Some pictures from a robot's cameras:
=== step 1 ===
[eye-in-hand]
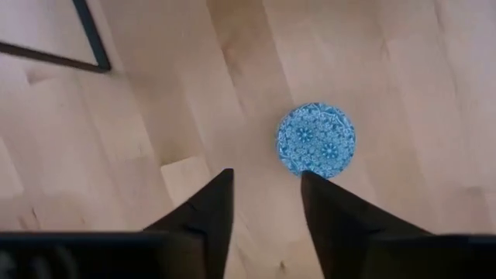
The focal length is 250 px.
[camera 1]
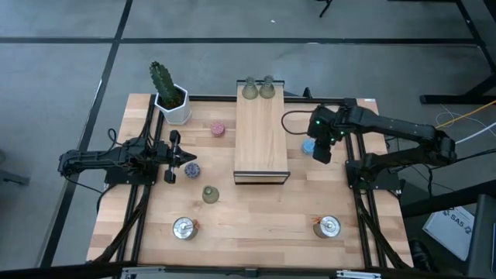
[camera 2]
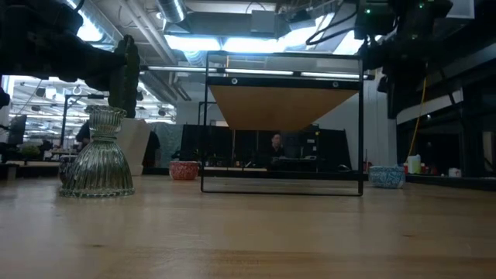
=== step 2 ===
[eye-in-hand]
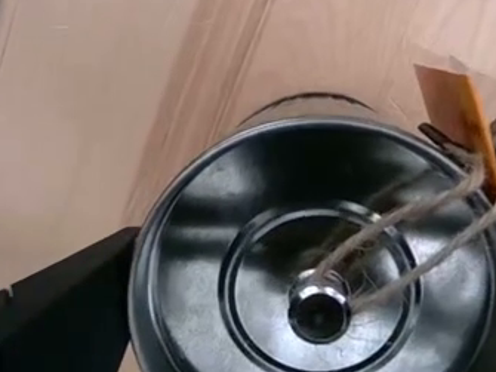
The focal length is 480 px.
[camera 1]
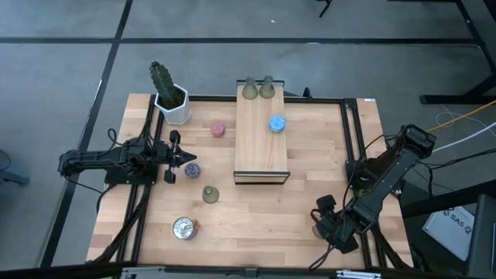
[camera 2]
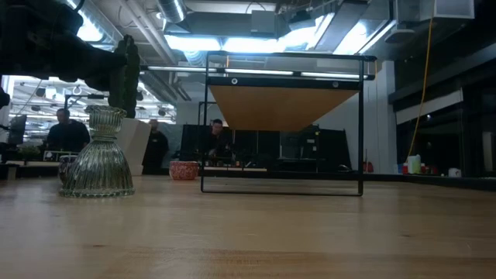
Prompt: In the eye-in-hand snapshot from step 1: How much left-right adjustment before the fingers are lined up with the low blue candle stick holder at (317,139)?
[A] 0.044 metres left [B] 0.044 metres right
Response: B

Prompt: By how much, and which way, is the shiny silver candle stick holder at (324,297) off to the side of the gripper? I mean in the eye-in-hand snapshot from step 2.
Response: 0.003 metres left

